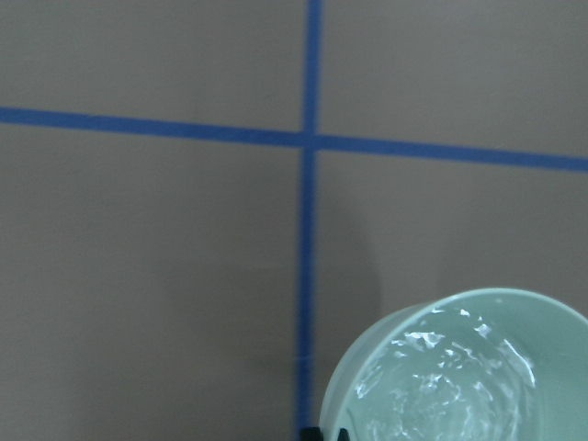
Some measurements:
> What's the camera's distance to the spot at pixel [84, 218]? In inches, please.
I'd estimate 10.2 in.
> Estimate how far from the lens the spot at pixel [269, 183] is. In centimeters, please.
Roughly 26.7 cm.
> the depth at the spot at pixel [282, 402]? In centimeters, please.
About 26.2 cm.
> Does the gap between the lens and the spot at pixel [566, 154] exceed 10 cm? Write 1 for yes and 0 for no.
1
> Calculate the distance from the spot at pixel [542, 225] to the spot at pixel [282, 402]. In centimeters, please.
20.2 cm
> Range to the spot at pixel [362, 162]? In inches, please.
That's 10.7 in.
